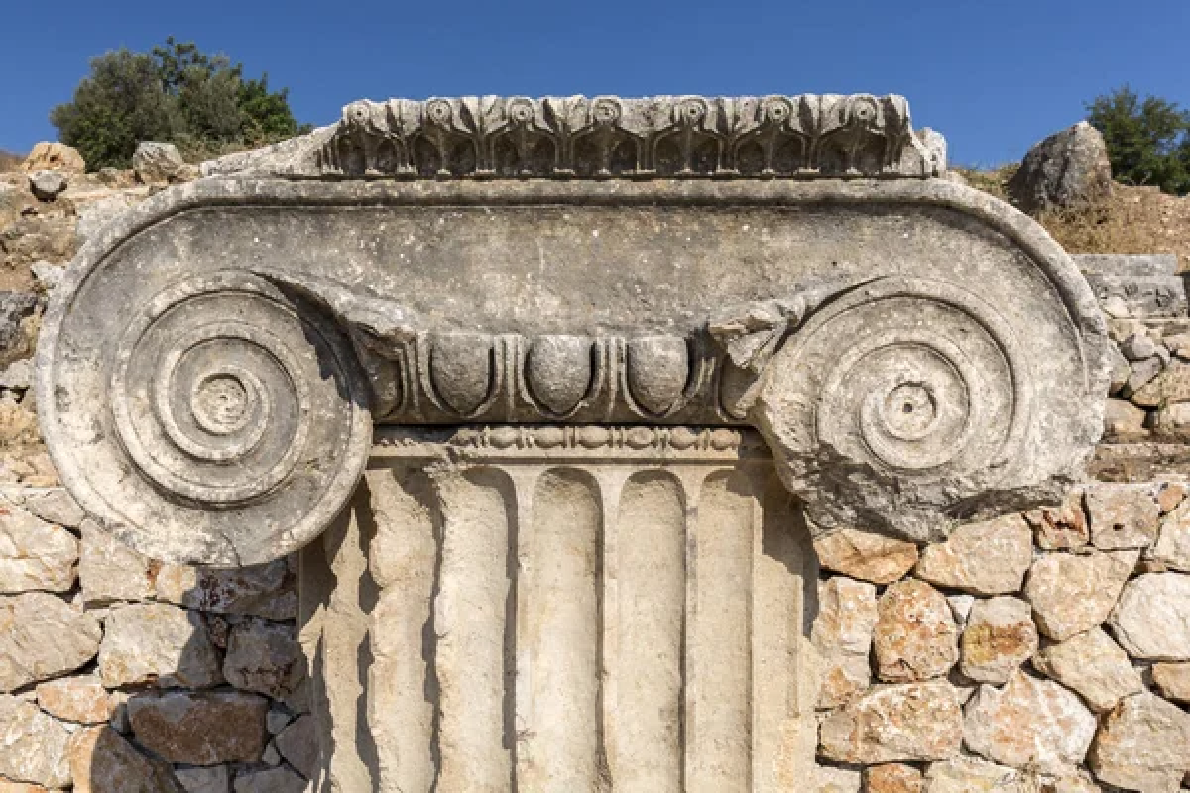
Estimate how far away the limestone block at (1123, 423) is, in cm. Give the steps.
Edge pixels: (1104, 432), (1149, 432)
Real size ≈ 25.1 cm
Apparent size = 1149 - 1104 = 45 px
Focal length ≈ 910 px
Distance = focal length * real size / apparent size = 910 * 25.1 / 45 = 507.6 cm
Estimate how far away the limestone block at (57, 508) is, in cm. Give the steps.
Edge pixels: (24, 493), (85, 516)
Real size ≈ 26.0 cm
Apparent size = sqrt((85 - 24)^2 + (516 - 493)^2) = 65 px
Distance = focal length * real size / apparent size = 910 * 26.0 / 65 = 364.0 cm
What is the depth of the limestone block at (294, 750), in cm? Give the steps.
Edge pixels: (307, 713), (307, 779)
Real size ≈ 25.1 cm
Apparent size = 779 - 713 = 66 px
Distance = focal length * real size / apparent size = 910 * 25.1 / 66 = 346.1 cm
